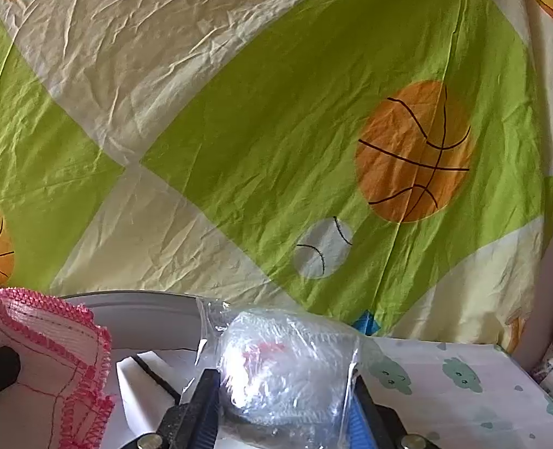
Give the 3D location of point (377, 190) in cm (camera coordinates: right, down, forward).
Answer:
(10.5, -3.8, 34.0)

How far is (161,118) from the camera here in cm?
30.9

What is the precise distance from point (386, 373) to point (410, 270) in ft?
0.398

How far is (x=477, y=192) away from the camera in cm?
33.5

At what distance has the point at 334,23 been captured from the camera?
0.300 metres

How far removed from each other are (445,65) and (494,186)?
147 millimetres

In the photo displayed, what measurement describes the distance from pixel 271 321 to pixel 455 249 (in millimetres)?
314

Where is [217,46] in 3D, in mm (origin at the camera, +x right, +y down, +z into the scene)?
(-56, -179, 294)

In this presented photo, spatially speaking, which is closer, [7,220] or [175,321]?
[175,321]

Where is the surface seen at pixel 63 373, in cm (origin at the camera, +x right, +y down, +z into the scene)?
(-10.7, 6.8, 12.9)

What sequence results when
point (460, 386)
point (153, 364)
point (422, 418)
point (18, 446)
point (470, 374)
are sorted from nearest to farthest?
point (18, 446)
point (153, 364)
point (422, 418)
point (460, 386)
point (470, 374)

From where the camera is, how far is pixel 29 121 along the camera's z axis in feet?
0.950

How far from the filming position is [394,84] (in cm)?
32.2

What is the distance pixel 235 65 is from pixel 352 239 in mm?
215

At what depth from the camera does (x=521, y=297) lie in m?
0.319

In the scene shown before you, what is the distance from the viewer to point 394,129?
328 mm

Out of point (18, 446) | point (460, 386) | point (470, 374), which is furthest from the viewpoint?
point (470, 374)

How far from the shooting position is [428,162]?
33.3 centimetres

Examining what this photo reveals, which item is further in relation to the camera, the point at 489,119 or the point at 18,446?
the point at 489,119

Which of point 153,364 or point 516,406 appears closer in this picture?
point 153,364

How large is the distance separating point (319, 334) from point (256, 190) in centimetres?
25.3

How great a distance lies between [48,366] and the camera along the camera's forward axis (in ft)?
0.411

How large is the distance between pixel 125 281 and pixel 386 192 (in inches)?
12.32
